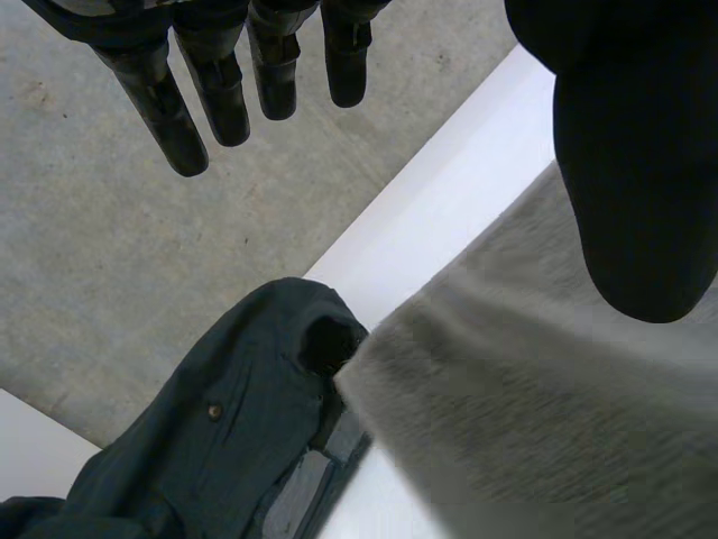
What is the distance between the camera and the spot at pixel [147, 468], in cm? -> 36.1 centimeters
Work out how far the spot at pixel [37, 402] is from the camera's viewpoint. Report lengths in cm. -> 59.7 centimeters
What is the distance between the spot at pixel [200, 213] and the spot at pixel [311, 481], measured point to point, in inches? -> 18.7 inches
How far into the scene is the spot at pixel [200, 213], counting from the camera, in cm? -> 62.5 centimeters
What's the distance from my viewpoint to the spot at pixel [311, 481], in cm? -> 24.5 centimeters
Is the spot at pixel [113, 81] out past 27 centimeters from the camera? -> Yes
